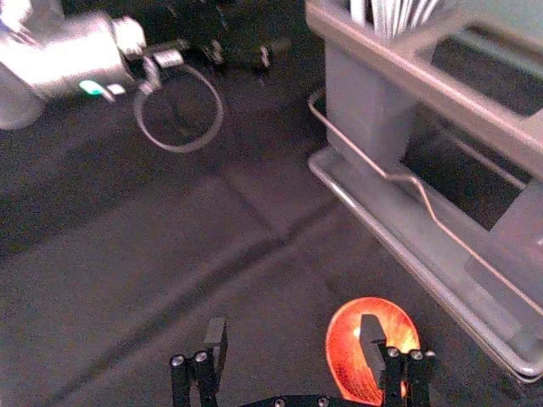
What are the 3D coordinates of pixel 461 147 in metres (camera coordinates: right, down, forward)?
(0.191, -0.057, 0.332)

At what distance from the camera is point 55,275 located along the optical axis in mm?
322

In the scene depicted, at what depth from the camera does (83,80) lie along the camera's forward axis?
276mm

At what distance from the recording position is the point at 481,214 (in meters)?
0.292

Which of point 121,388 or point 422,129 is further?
point 422,129

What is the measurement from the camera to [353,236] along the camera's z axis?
29.7 centimetres

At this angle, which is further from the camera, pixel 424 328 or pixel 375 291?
pixel 375 291

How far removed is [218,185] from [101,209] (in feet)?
0.428

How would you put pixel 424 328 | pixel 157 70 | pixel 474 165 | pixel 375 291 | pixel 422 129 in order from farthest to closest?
pixel 422 129 > pixel 474 165 > pixel 157 70 > pixel 375 291 > pixel 424 328

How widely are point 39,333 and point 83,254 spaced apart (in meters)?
0.077

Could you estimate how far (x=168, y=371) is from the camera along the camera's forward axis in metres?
0.258

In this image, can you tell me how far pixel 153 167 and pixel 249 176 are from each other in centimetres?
11.6

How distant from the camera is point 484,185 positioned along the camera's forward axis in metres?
0.307

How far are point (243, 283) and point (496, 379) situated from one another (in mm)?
194

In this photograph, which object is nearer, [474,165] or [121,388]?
[121,388]

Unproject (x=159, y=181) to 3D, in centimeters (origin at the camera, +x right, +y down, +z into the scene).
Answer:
(-12.4, -2.6, 36.9)

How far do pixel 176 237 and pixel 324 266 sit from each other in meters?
0.144

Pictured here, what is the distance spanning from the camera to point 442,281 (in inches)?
10.03

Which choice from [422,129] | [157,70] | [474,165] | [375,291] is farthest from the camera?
[422,129]

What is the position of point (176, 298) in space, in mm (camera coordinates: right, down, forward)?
(-82, 82, 290)

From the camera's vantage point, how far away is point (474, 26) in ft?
0.589

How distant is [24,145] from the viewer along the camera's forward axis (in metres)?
0.437

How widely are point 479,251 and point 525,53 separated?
0.366ft
